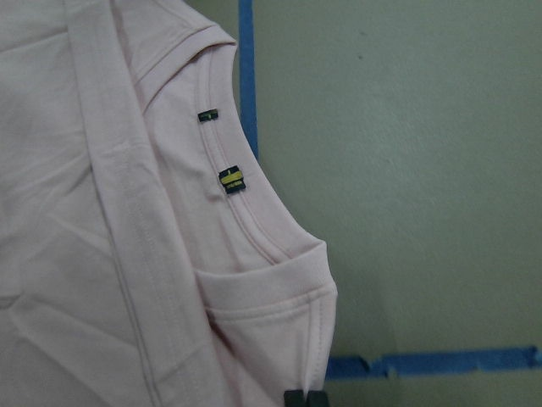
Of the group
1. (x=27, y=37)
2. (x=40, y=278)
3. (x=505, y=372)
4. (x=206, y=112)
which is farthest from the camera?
(x=27, y=37)

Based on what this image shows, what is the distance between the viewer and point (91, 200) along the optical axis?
22.8 centimetres

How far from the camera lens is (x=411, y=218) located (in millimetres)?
208

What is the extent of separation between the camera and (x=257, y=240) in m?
0.20

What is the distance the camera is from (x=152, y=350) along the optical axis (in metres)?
0.19

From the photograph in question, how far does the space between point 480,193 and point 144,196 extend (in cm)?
18.4

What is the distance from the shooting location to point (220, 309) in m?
0.19

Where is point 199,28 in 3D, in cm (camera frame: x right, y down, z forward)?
(-5.0, -12.0, 27.0)

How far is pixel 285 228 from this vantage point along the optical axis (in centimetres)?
20.5

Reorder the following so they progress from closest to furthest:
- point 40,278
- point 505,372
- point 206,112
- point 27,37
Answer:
point 505,372, point 40,278, point 206,112, point 27,37

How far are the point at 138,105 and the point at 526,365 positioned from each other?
25.0 cm

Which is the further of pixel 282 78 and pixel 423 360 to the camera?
pixel 282 78

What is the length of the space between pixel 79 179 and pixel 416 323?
20.4cm

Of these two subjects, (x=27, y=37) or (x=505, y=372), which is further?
(x=27, y=37)

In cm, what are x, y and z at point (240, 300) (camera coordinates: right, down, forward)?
(-1.5, 4.7, 18.6)

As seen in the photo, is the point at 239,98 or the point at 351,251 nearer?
the point at 351,251

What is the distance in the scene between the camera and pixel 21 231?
0.737ft

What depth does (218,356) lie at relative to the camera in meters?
0.19

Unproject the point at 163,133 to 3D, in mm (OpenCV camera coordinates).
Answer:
(-67, -42, 239)

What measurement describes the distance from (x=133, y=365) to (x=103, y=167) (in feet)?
0.37

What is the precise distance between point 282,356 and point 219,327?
34mm

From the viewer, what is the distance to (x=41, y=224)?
0.23m

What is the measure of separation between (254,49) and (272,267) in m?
0.15
